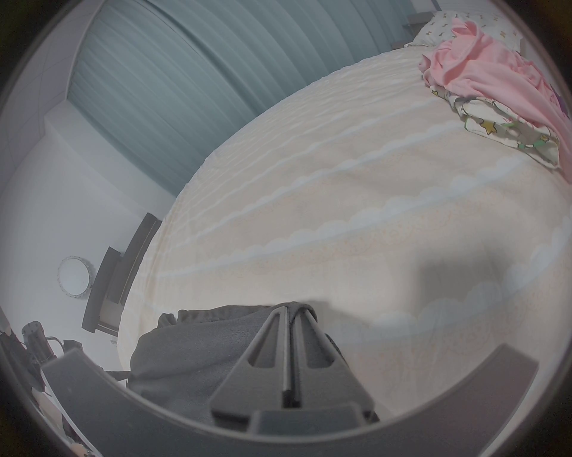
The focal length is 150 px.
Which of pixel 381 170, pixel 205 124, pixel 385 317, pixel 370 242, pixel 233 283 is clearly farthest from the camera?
pixel 205 124

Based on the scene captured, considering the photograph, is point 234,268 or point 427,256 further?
point 234,268

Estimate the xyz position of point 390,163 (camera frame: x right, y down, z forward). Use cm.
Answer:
(9.9, -6.2, 12.2)

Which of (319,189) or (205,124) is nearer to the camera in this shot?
(319,189)

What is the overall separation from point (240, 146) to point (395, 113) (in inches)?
20.79

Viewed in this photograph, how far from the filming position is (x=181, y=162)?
5.074 ft

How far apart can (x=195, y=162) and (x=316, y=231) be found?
1940 millimetres

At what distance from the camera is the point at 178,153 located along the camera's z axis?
1.45m

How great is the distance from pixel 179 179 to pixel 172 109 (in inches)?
36.82

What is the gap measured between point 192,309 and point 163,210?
231.6 cm

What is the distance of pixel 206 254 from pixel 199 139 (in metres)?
1.66

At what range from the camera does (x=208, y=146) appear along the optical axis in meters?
1.40

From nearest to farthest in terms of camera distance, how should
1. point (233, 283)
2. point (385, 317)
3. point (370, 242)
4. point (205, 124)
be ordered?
1. point (385, 317)
2. point (370, 242)
3. point (233, 283)
4. point (205, 124)

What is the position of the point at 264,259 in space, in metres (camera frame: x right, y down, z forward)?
(-0.020, 0.030, 0.149)

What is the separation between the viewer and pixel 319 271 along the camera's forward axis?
0.11 meters

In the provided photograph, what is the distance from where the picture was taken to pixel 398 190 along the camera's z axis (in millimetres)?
105

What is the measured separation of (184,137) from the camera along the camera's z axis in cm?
129.2

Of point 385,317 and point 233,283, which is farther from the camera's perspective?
point 233,283

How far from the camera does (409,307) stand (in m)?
0.07

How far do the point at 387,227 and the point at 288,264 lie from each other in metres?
0.08

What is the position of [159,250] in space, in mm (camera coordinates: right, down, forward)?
(-427, 72, 430)

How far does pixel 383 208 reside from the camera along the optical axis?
106 millimetres

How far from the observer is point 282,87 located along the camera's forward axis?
37.11 inches
